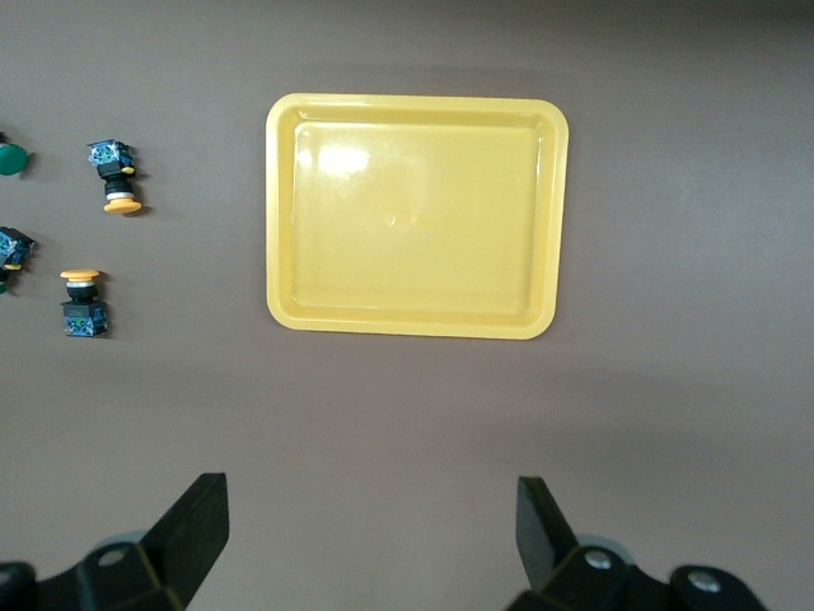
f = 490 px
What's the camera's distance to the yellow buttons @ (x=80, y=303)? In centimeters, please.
58.9 centimeters.
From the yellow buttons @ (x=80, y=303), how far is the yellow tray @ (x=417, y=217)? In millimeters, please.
419 millimeters.
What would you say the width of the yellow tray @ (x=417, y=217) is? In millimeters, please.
339 millimeters.
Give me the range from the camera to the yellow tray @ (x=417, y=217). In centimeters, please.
58.3 centimeters.
